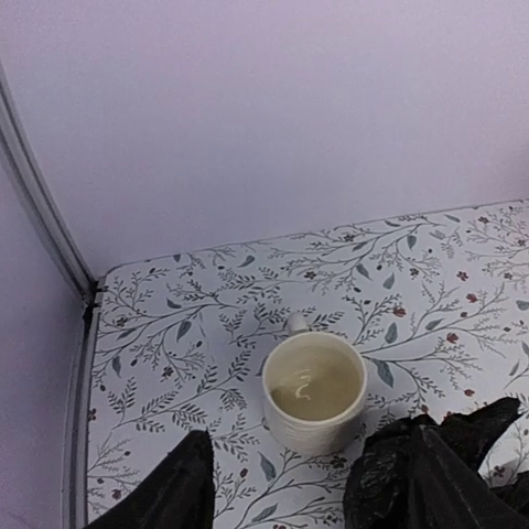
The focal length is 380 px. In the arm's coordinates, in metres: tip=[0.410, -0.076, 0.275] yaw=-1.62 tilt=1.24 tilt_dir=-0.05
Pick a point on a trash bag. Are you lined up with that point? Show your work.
Trash bag: at (450, 493)
Going straight down, the gripper lands at: (311, 527)
Error right in the image ≈ 0.029 m
Error up in the image ≈ -0.019 m, ignoring height (the point only appears above the landing spot because of the viewpoint)
Image right, in the arm's axes = (cos(yaw), sin(yaw)) = (cos(-1.62), sin(-1.62)) = (-0.049, -0.999)
Image up, in the arm's axes = (-sin(yaw), cos(yaw)) = (0.999, -0.049)
Move = error right · image right + error up · image up = 0.029 · (-0.049, -0.999) + (-0.019) · (0.999, -0.049) = (-0.020, -0.028) m
Target = tip + move = (0.410, -0.076) + (-0.020, -0.028) = (0.390, -0.104) m
Distance to move = √((-0.020)² + (-0.028)²) = 0.034 m
Lined up (within 0.02 m)? 0.034 ≥ 0.02, so no
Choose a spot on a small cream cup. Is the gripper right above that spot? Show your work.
Small cream cup: at (310, 438)
Going straight down, the gripper lands at: (311, 527)
Error right in the image ≈ -0.002 m
Error up in the image ≈ 0.074 m
Image right, in the arm's axes = (cos(yaw), sin(yaw)) = (cos(-1.62), sin(-1.62)) = (-0.049, -0.999)
Image up, in the arm's axes = (-sin(yaw), cos(yaw)) = (0.999, -0.049)
Move = error right · image right + error up · image up = -0.002 · (-0.049, -0.999) + 0.074 · (0.999, -0.049) = (0.074, -0.002) m
Target = tip + move = (0.410, -0.076) + (0.074, -0.002) = (0.484, -0.078) m
Distance to move = √(0.074² + (-0.002)²) = 0.074 m
Lined up (within 0.02 m)? 0.074 ≥ 0.02, so no
